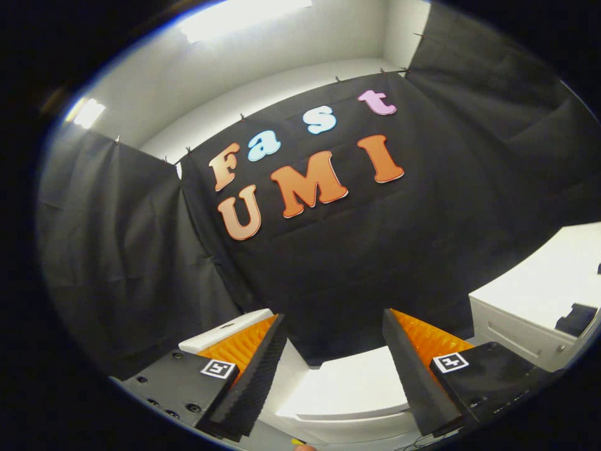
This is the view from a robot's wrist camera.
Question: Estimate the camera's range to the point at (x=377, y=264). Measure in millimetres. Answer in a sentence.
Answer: Relative to the camera, the point at (x=377, y=264) sits at a depth of 974 millimetres.

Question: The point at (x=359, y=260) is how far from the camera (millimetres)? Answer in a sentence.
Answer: The range from the camera to the point at (x=359, y=260) is 1006 millimetres.

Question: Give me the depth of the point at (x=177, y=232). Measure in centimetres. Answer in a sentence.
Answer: The z-distance from the camera to the point at (x=177, y=232) is 130.2 centimetres.

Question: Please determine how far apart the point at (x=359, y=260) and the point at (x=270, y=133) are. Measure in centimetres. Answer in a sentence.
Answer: The point at (x=359, y=260) and the point at (x=270, y=133) sit about 106.7 centimetres from each other.

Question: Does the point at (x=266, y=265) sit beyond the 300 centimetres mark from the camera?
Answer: No.

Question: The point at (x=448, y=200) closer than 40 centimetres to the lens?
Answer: No.

